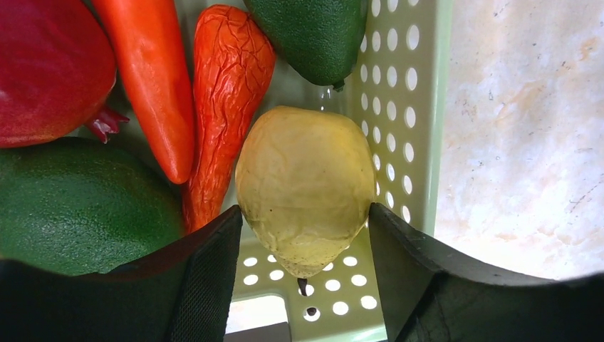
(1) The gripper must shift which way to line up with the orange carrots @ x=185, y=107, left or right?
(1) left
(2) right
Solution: (1) left
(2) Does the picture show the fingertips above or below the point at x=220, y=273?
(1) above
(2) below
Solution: (1) above
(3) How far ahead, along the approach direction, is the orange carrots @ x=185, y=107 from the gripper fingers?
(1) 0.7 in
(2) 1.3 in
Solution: (2) 1.3 in
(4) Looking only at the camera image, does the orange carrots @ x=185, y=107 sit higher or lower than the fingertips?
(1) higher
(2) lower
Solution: (1) higher
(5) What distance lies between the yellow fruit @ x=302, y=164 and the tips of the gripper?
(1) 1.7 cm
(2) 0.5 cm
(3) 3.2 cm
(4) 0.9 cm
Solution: (3) 3.2 cm
